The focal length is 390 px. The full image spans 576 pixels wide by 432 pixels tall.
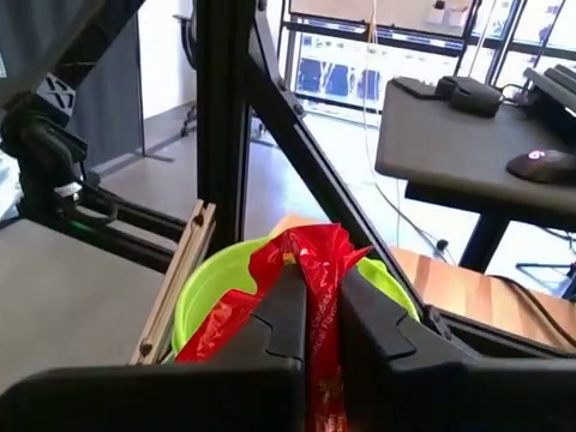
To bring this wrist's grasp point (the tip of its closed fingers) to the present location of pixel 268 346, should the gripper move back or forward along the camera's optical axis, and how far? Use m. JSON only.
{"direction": "back", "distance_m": 0.048}

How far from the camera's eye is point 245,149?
12.08 inches

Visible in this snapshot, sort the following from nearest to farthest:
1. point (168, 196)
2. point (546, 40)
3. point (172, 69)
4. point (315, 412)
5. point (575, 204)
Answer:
point (315, 412) < point (575, 204) < point (168, 196) < point (546, 40) < point (172, 69)

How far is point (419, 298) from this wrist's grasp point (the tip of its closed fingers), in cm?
23.4

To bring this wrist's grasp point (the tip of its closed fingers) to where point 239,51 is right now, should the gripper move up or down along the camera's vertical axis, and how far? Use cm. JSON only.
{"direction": "up", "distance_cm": 12.8}

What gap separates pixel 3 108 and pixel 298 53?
8.559 ft

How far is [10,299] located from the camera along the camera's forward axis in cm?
130.4

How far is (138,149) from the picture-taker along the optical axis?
93.72 inches

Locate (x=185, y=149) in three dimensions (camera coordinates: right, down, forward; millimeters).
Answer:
(-681, -442, 2559)

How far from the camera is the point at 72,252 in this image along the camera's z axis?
1.54 metres

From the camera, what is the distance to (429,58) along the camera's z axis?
2.44m

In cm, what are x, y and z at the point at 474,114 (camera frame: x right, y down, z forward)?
(37.6, -20.4, 77.9)

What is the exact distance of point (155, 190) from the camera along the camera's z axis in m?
2.06

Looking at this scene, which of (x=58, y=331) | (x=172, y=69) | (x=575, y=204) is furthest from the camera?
(x=172, y=69)

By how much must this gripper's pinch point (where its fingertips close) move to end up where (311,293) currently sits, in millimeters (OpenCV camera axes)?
(-4, -1, -23)

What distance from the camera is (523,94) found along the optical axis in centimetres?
83.7

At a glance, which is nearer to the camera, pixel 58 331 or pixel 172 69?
pixel 58 331

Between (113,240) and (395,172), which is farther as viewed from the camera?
(395,172)

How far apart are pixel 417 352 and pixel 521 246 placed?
2.17 meters

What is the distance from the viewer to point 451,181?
1.760 ft

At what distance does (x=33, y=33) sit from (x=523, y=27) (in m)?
2.59

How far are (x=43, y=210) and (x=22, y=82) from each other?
0.454ft

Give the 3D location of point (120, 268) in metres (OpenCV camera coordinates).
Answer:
(-0.653, 0.204, 1.498)

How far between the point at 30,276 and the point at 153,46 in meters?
1.65

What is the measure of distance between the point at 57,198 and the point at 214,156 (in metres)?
0.24

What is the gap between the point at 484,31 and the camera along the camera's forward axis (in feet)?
7.41

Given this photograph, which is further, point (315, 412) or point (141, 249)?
point (141, 249)
